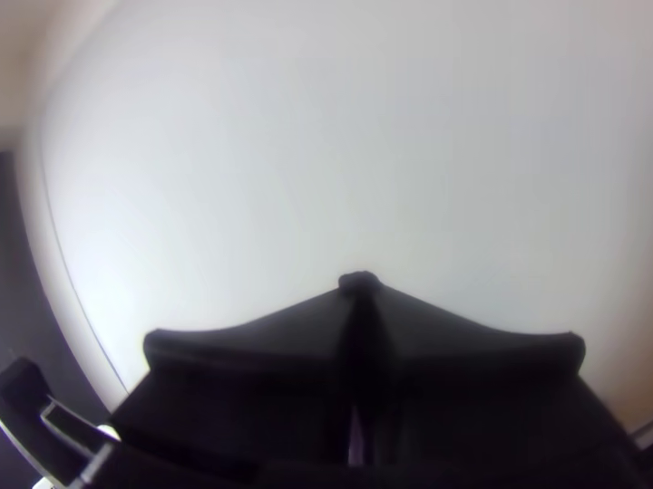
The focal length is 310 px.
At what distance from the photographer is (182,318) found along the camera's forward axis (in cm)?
66.3

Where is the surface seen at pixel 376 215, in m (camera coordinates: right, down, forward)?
(0.076, -0.043, 0.467)

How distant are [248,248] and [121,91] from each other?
18.56 inches

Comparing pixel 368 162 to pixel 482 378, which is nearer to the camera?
pixel 482 378

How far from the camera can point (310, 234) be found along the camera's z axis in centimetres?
50.5

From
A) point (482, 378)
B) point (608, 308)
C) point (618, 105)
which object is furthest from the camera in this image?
point (608, 308)

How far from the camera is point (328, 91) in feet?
1.405

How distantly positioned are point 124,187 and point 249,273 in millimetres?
371

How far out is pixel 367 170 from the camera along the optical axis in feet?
1.476

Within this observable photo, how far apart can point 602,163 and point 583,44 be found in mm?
202

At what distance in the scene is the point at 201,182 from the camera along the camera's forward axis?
0.533 metres

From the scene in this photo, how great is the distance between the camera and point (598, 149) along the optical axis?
1.097ft

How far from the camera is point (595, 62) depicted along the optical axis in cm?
28.8

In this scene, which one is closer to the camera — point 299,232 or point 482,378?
point 482,378

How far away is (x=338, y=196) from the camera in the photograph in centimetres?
47.4

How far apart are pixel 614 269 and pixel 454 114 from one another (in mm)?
406

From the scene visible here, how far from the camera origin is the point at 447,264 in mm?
459

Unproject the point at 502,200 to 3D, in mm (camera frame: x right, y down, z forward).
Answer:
(261, -61, 407)

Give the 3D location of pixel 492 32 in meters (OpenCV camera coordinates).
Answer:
(0.238, -0.312, 0.332)

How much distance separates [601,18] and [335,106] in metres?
0.502

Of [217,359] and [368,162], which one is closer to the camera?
[217,359]

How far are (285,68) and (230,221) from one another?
27.8 centimetres

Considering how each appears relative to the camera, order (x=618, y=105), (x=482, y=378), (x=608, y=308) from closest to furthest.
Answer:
(x=482, y=378) < (x=618, y=105) < (x=608, y=308)
